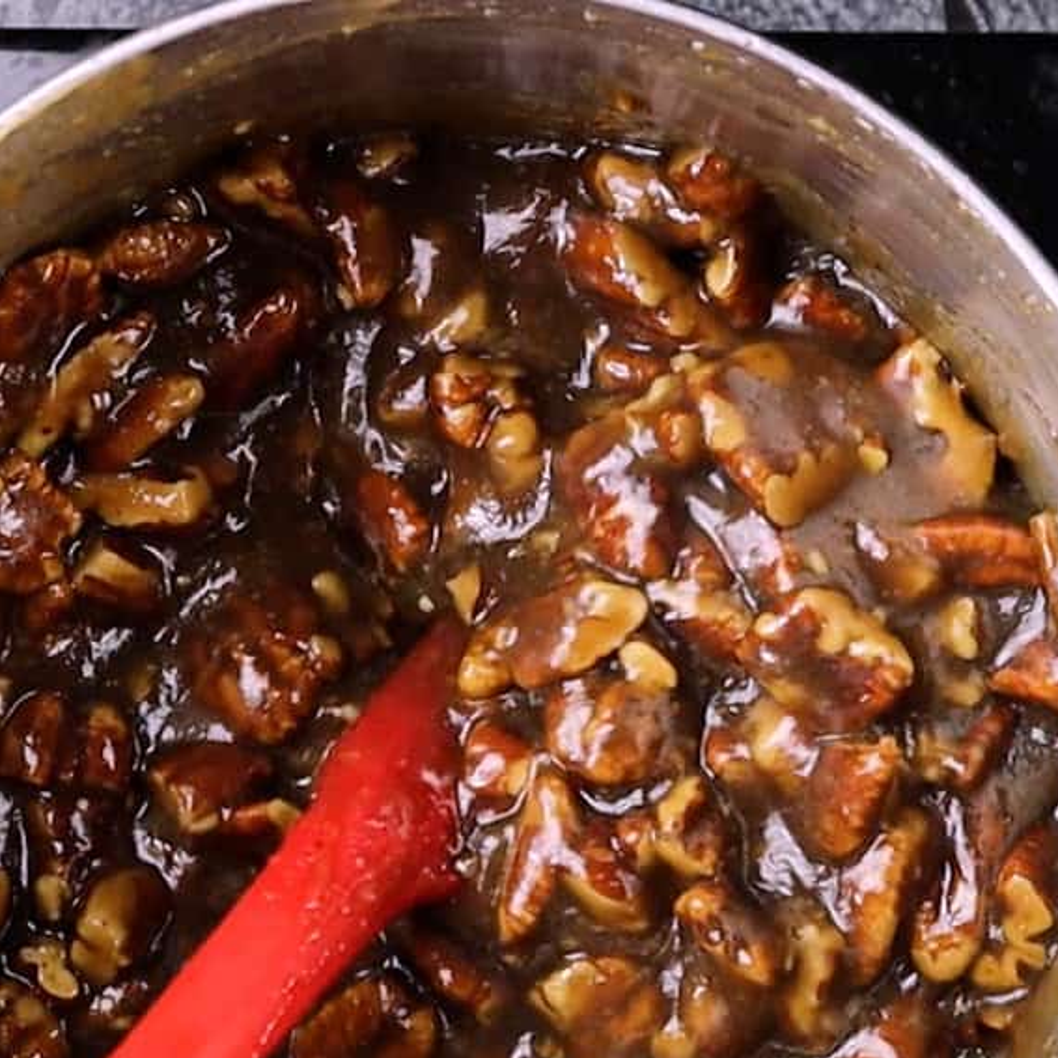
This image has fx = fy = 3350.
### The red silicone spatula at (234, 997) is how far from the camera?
I'd estimate 43.4 cm.

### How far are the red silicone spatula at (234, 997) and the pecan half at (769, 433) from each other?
That's roughly 10.7 cm.

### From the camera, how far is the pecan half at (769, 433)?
Its depth is about 45.9 cm.

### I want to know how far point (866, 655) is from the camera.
That's 45.5 cm.

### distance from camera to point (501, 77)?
Depth: 46.2 cm.

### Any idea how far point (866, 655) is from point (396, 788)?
About 6.6 cm, straight-line.

